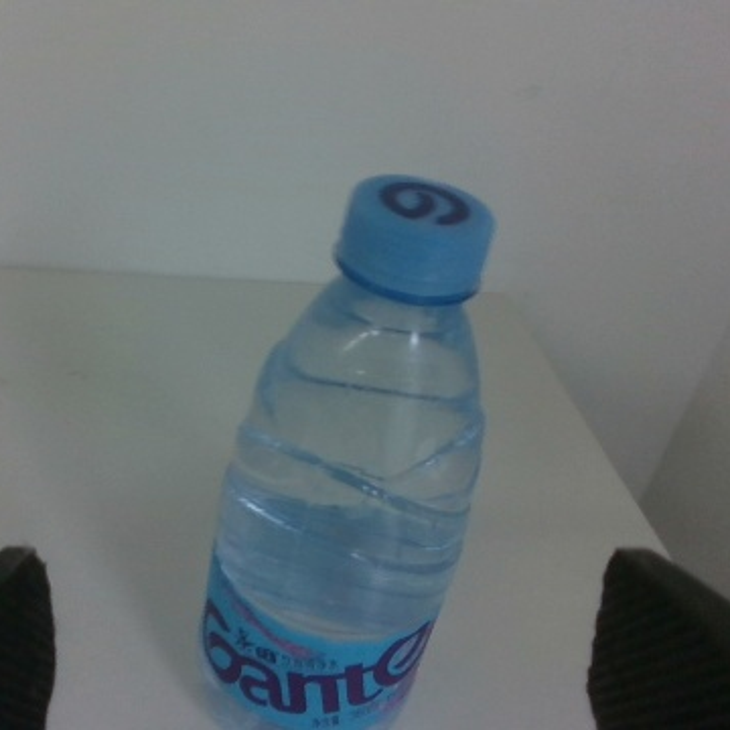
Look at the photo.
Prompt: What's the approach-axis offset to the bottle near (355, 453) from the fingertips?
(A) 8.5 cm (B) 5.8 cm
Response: (A)

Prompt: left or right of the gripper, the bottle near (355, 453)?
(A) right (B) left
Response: (A)

